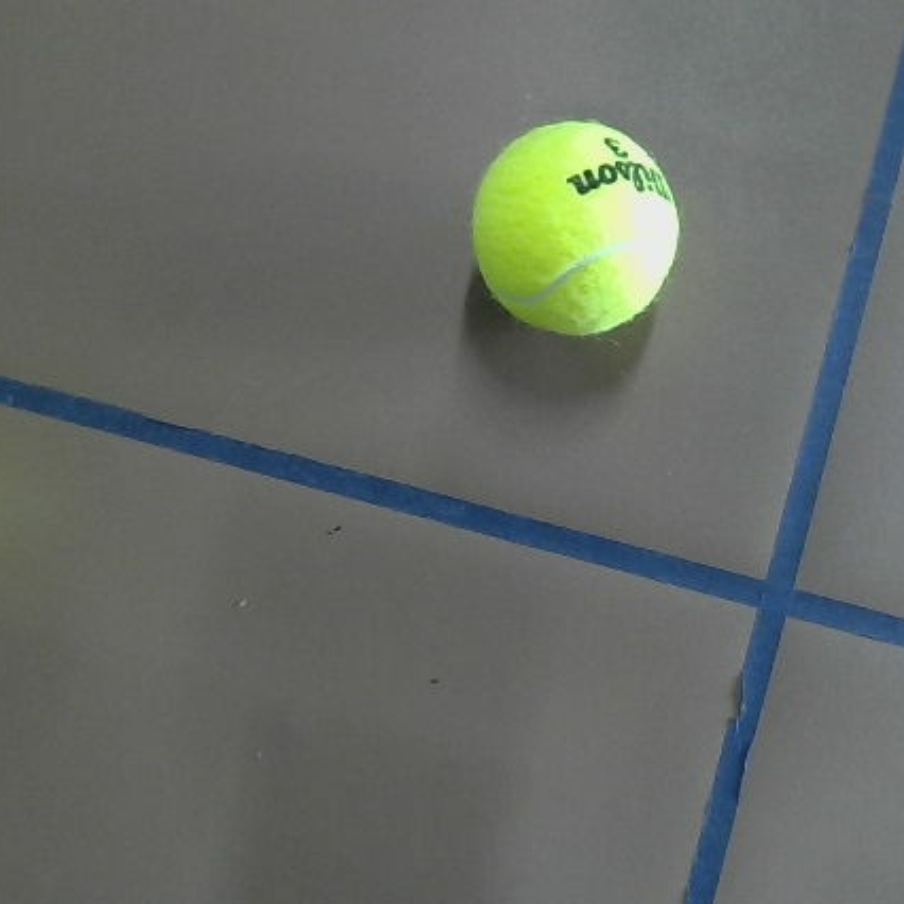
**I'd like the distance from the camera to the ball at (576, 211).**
29.8 cm

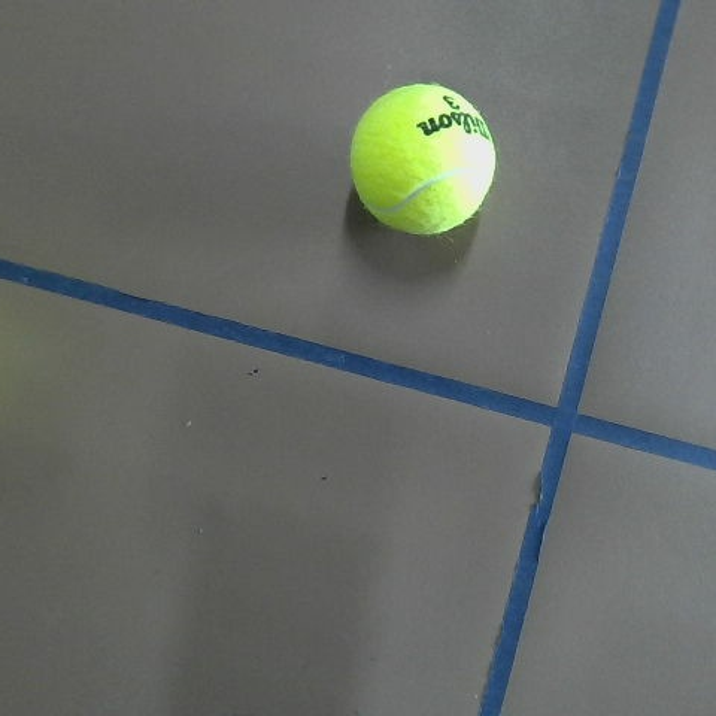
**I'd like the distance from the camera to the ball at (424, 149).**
29.7 cm

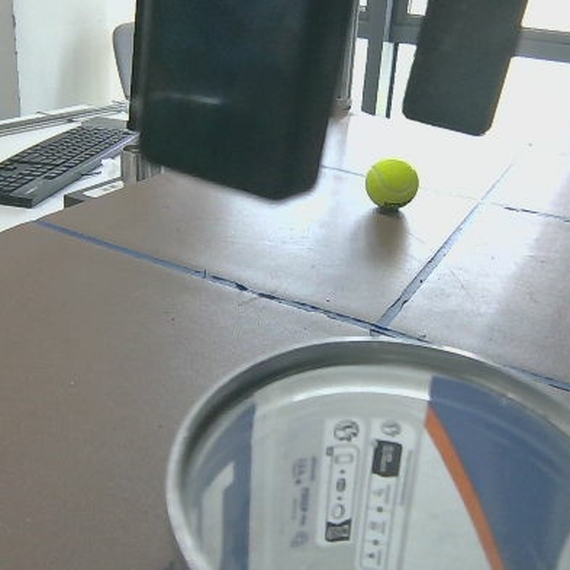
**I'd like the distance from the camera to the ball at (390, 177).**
82.5 cm

